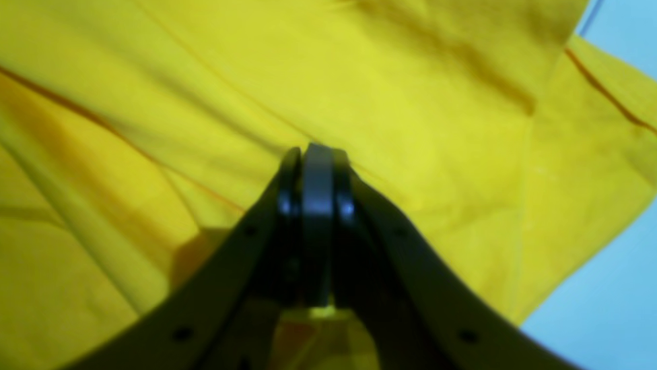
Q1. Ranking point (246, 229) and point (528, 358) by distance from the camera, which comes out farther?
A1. point (246, 229)

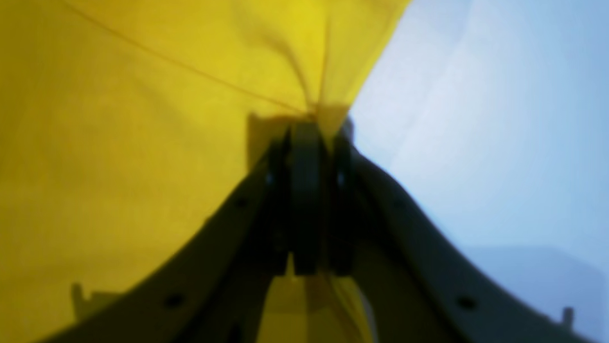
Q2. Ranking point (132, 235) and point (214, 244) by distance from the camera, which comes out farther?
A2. point (132, 235)

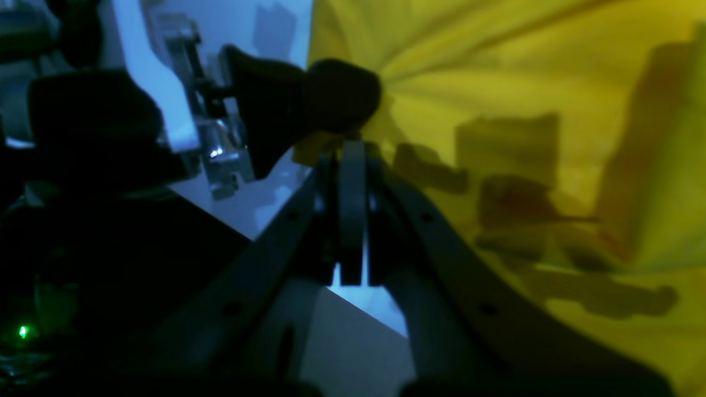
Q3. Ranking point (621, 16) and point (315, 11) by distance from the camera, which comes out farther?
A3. point (315, 11)

